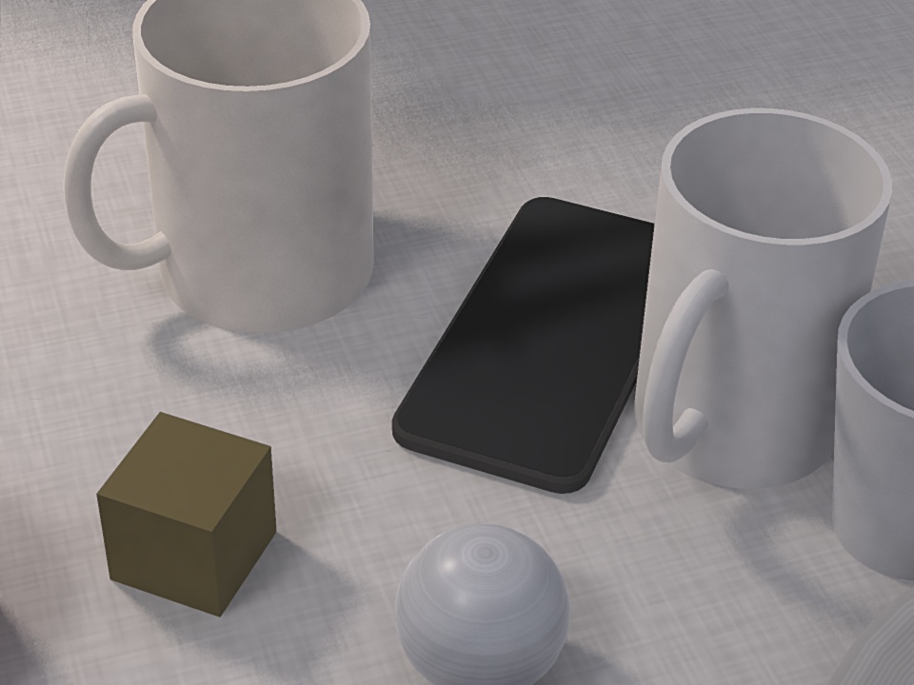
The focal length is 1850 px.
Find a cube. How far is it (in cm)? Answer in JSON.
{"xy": [188, 513], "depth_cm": 59.1}
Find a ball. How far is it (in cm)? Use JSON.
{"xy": [482, 608], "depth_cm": 55.5}
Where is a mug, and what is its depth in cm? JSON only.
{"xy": [754, 292], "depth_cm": 60.3}
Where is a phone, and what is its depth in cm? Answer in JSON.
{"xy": [538, 350], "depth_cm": 70.3}
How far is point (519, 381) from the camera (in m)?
0.690
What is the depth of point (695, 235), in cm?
60.2
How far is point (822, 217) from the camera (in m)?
0.661
